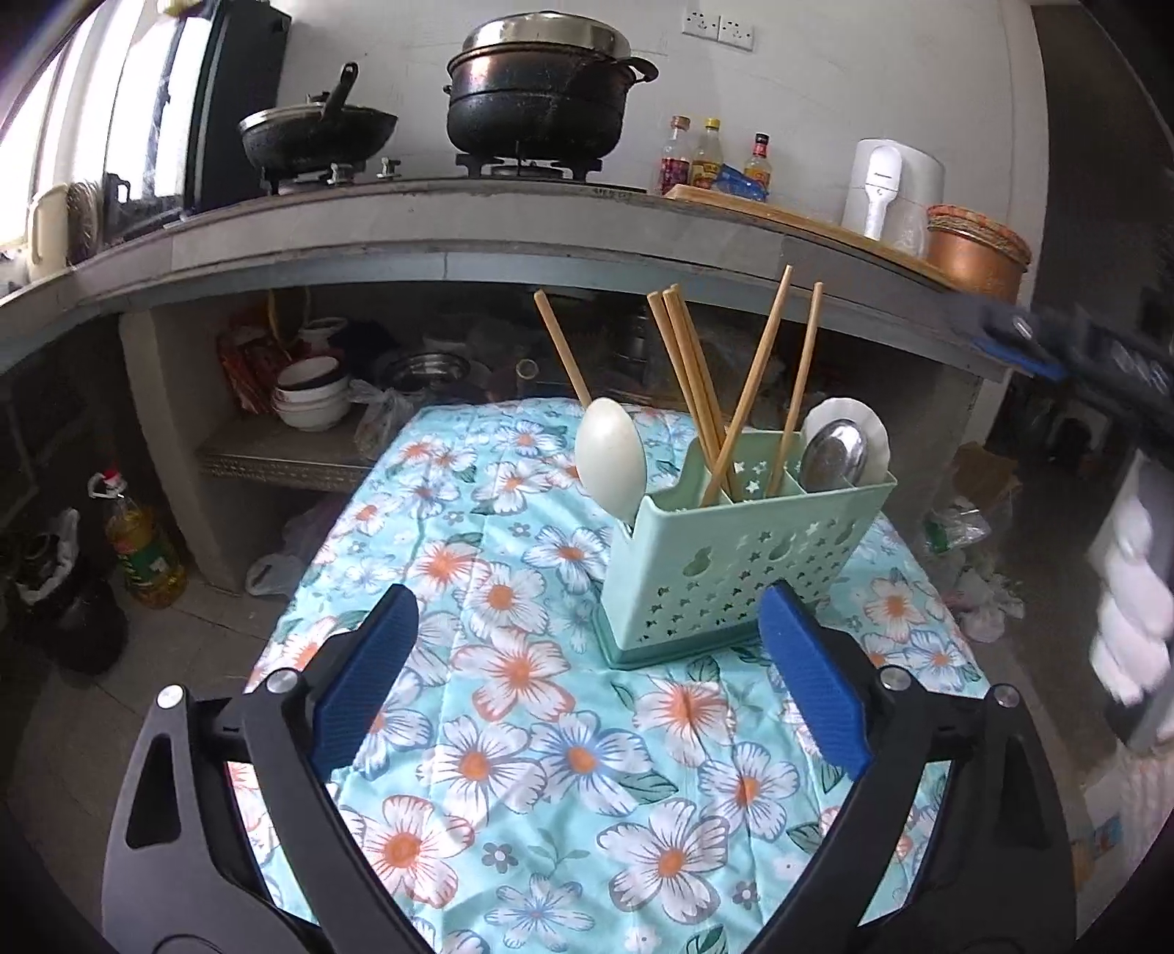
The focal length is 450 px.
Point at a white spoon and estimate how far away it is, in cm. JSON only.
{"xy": [610, 459], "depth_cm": 21.8}
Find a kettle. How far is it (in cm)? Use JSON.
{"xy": [888, 187], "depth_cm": 62.2}
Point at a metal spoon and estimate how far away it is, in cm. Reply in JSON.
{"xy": [833, 455], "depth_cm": 25.5}
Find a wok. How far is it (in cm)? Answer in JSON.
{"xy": [315, 139], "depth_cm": 47.9}
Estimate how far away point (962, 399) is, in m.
0.596
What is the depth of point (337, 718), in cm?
6.7
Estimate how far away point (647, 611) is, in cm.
25.3
